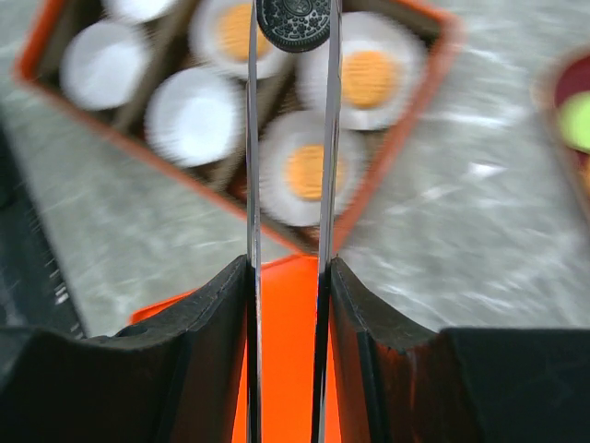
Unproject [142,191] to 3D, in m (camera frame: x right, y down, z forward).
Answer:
(-0.159, -0.028, 0.359)

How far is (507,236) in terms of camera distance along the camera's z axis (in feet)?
0.98

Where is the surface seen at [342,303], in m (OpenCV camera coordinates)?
(0.011, 0.022, 0.097)

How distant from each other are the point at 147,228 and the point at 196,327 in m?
0.31

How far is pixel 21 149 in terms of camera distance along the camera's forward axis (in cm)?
38.5

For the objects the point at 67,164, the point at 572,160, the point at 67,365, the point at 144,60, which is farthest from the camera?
the point at 67,164

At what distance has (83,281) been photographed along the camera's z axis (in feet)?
1.23

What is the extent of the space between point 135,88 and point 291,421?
0.33 metres

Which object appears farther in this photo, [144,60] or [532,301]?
[144,60]

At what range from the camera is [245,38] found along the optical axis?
1.046 feet

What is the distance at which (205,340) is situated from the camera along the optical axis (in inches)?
3.11

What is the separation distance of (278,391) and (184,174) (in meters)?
0.22

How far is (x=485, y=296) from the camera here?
0.30 meters

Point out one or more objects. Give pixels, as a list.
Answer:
- black cookie [293, 23]

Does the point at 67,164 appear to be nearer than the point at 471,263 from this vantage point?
No

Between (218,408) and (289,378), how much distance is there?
0.871ft

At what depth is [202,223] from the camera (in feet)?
1.14

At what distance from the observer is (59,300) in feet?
1.25
